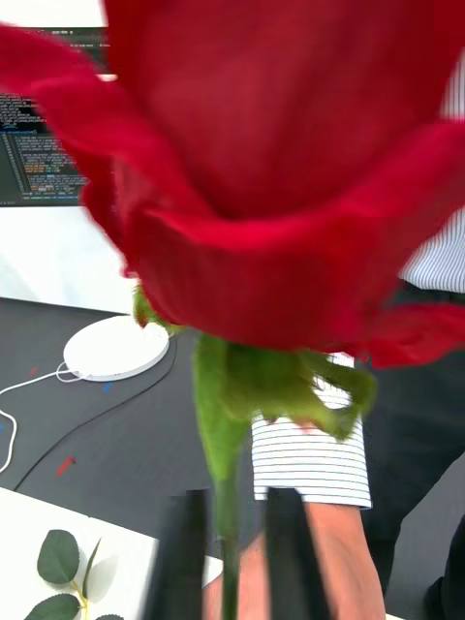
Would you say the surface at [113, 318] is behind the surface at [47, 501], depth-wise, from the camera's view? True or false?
True
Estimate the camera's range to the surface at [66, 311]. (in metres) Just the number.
2.42
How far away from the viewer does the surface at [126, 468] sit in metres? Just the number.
1.40
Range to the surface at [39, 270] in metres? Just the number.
2.36
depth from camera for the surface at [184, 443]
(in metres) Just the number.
1.49
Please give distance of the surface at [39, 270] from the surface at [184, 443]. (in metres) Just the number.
1.54
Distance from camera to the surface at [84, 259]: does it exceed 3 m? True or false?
False
